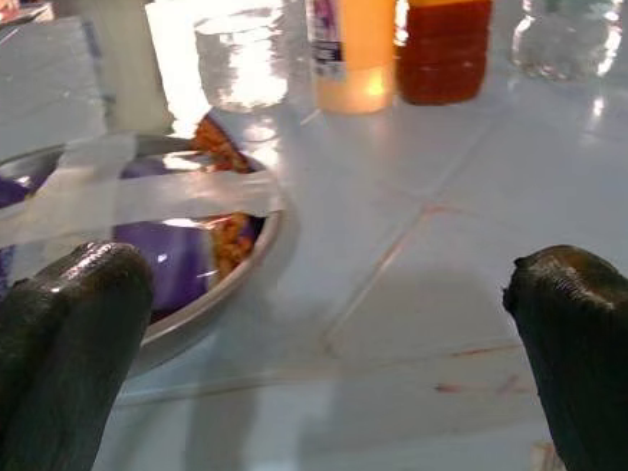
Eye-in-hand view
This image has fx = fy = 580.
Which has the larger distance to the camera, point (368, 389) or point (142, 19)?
point (142, 19)
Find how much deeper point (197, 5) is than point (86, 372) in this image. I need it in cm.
26.8 cm
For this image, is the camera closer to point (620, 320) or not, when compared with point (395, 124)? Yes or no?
yes
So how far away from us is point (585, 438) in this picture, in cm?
8.1 cm
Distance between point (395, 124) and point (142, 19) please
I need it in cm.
15.4 cm
